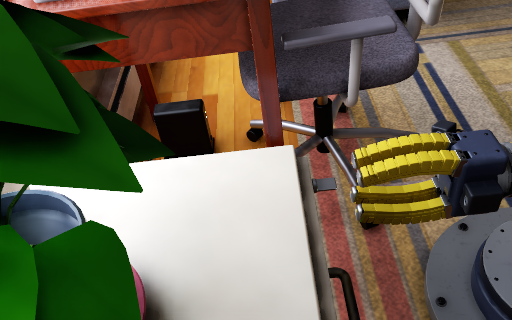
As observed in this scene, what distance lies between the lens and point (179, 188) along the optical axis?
54.3 cm

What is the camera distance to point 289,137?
1.682 m

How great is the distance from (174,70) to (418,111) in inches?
42.61

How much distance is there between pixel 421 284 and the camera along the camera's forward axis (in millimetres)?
1178

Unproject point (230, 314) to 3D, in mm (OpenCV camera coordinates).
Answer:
(-23, 137, 416)

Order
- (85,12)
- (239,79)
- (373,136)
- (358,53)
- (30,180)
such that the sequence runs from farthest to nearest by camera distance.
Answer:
(239,79) → (373,136) → (358,53) → (85,12) → (30,180)

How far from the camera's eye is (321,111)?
1373 millimetres

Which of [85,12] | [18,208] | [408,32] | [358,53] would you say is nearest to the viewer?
[18,208]

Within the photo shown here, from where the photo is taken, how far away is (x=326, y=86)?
1076mm

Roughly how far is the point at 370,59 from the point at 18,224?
88.0 centimetres

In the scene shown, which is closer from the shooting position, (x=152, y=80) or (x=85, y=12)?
(x=85, y=12)

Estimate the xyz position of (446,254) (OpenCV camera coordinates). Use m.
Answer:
(0.485, 0.241, 1.190)

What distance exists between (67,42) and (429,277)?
108.7 cm

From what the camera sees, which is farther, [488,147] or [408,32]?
[408,32]

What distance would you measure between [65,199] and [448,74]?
177.0 centimetres

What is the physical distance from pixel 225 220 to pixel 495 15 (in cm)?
213.3

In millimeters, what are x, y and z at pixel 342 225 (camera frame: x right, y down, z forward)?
(249, 189, 1347)

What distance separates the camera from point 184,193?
53.6cm

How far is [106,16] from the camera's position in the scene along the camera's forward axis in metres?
0.879

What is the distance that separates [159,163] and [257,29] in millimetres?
421

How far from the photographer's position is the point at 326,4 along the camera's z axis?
1324 millimetres

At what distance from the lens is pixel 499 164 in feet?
1.624
